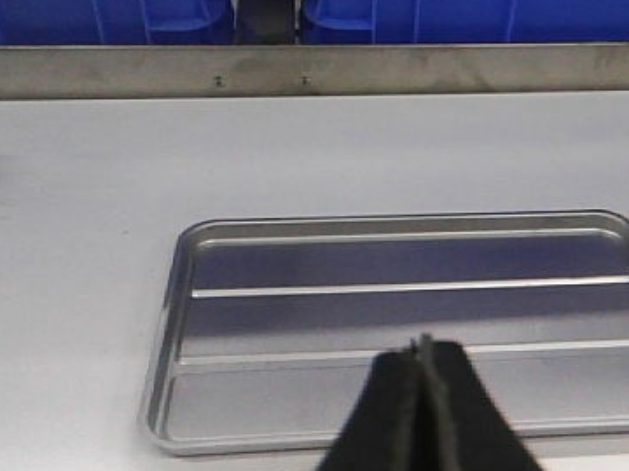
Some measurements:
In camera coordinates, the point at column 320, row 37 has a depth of 0.580 m.
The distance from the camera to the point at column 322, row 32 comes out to 0.578 m.
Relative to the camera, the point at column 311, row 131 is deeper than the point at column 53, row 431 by 0.187 m.
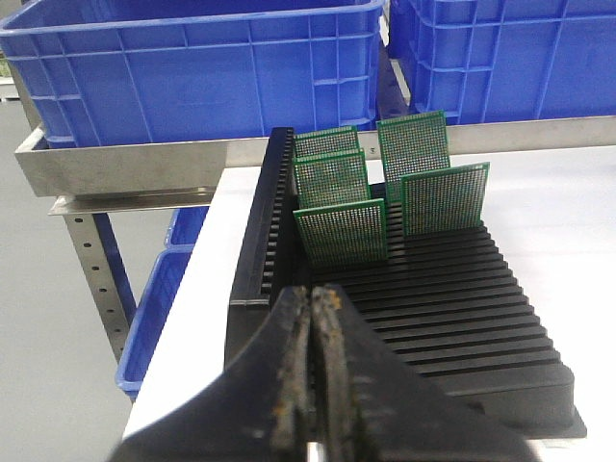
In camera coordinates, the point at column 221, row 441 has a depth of 0.053 m.
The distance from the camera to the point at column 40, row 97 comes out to 0.533 m.
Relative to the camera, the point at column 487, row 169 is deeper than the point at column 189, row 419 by 0.281 m.
